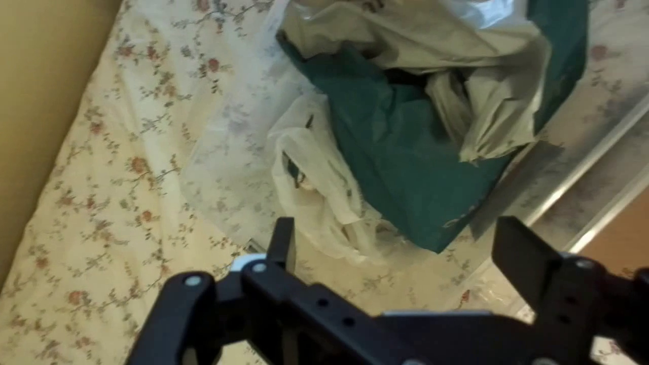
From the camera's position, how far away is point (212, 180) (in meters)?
0.75

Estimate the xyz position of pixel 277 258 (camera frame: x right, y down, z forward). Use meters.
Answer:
(-0.017, 0.025, 0.125)

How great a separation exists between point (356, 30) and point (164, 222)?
1.976 ft

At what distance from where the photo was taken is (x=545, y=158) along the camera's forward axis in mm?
476

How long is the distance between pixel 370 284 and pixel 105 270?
0.60m

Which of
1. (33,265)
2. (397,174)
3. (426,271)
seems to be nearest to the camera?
(397,174)

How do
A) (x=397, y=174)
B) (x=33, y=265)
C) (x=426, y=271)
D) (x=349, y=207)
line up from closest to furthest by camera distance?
1. (x=397, y=174)
2. (x=349, y=207)
3. (x=426, y=271)
4. (x=33, y=265)

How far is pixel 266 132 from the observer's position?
71.0 centimetres

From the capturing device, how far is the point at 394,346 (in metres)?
0.07

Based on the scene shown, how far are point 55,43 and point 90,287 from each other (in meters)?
0.54

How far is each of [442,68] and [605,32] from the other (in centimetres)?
40.4

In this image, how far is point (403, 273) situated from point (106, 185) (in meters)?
0.65

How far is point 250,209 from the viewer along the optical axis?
2.449ft

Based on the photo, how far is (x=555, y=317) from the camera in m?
0.09

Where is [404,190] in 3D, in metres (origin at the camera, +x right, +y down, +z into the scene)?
(0.089, 0.006, 0.427)

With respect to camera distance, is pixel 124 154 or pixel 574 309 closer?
pixel 574 309

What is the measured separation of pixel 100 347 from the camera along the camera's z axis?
34.89 inches

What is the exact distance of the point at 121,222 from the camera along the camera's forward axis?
81.2 cm

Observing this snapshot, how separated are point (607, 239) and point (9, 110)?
1091mm

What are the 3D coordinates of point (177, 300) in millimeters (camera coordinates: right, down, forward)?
(-40, 31, 99)

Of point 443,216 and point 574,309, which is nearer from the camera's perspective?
point 574,309

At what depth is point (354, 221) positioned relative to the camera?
0.46m
